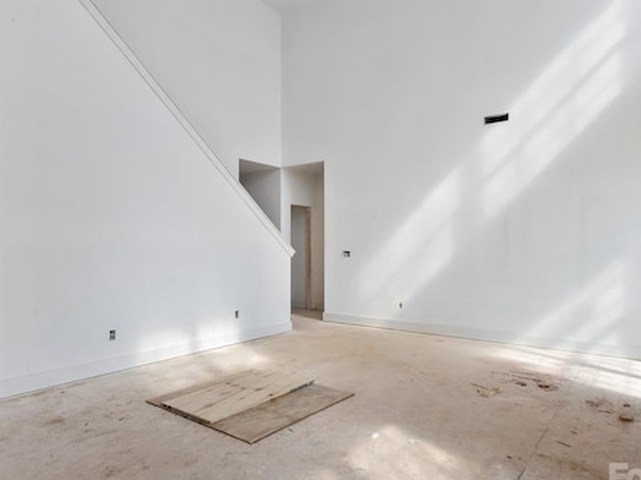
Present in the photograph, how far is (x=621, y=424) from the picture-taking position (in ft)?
11.3

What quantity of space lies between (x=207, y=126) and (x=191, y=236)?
2896 mm

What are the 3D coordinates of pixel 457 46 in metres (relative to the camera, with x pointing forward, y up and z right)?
(6.70, 2.91, 2.05)

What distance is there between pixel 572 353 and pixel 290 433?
14.0 ft

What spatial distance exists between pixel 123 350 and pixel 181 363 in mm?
651

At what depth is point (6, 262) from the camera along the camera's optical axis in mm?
3673

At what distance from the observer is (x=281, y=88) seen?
873 centimetres

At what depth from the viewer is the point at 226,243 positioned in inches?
229

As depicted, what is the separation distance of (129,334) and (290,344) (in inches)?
85.3

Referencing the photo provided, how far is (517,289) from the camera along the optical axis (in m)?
6.19

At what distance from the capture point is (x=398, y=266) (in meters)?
7.19

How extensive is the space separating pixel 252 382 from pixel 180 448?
4.48 ft

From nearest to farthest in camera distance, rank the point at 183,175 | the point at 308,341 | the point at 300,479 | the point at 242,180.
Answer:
the point at 300,479 → the point at 183,175 → the point at 308,341 → the point at 242,180

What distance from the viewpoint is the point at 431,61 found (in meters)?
6.92

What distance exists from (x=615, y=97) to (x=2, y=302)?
23.0 feet

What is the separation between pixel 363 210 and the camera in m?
7.57

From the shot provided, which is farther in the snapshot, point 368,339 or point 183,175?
point 368,339

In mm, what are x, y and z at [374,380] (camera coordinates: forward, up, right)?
(4402, -1408, 523)

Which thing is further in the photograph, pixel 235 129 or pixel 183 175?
pixel 235 129

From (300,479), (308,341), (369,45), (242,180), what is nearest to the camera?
(300,479)

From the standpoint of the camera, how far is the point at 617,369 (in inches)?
197

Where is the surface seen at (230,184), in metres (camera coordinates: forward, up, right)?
(5.85, 0.76, -1.23)

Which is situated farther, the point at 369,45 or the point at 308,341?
the point at 369,45
